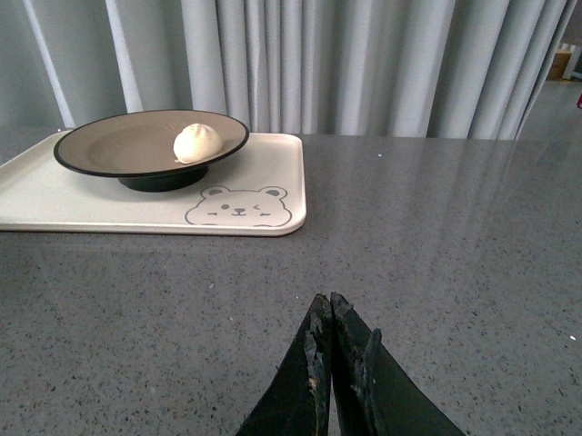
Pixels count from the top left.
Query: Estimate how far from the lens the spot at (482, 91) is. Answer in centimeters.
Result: 60.0
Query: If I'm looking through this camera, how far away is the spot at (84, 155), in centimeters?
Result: 42.4
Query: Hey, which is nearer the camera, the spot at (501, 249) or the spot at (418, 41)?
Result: spot at (501, 249)
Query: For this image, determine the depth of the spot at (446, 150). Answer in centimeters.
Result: 58.8
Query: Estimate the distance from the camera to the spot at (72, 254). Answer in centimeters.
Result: 32.9
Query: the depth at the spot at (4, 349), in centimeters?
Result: 23.9
